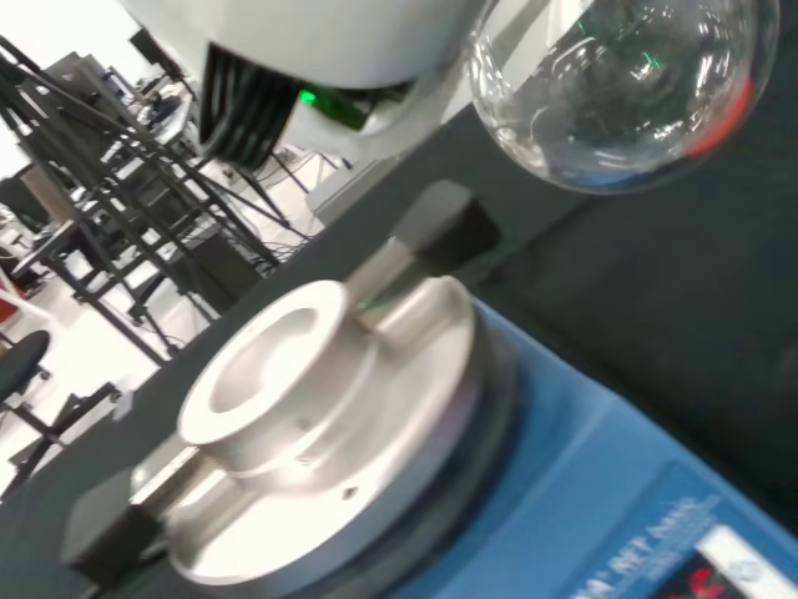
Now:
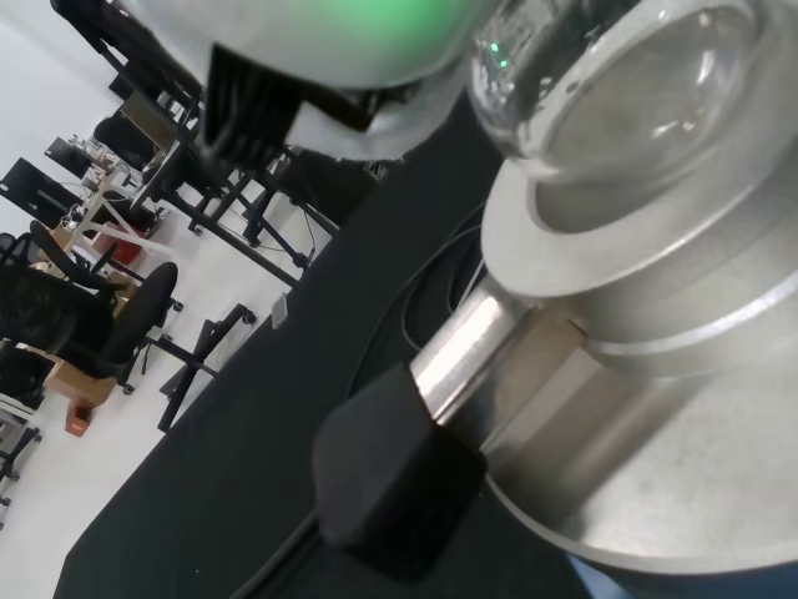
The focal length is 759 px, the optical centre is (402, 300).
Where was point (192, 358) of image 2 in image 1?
[49, 431]
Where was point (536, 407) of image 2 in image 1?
[199, 500]
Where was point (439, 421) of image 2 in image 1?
[133, 502]
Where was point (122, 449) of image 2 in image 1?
out of view
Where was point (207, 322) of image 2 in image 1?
[72, 396]
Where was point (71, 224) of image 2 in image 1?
out of view
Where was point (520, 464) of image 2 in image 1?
[185, 532]
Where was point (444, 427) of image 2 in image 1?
[136, 505]
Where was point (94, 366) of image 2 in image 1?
out of view
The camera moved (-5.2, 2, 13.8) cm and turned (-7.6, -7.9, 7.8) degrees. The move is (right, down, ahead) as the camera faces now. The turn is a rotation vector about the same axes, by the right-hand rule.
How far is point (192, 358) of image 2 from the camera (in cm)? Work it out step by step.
Same point in image 1: (49, 431)
Lens distortion: small
With the camera's turn undone = (49, 431) rotated by (7.6, 7.9, -7.8) degrees = (187, 362)
Shift in x = 187 - 192 = -5 px, too small to triangulate
Depth ~ 273.9 cm
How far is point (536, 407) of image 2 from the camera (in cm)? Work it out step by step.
Same point in image 1: (199, 500)
Lens distortion: small
With the camera's turn undone = (199, 500) rotated by (7.6, 7.9, -7.8) degrees = (332, 409)
Shift in x = 332 - 536 = -204 px
Pixels from centre = 332 - 402 = -70 px
Depth = (focal length * move right - pixels from centre * move ahead) / shift = (759 * (-5.2) - (-70) * 13.8) / (-204) = (-3946.8 - (-966)) / (-204) = -2980.8 / (-204) = 14.6 cm
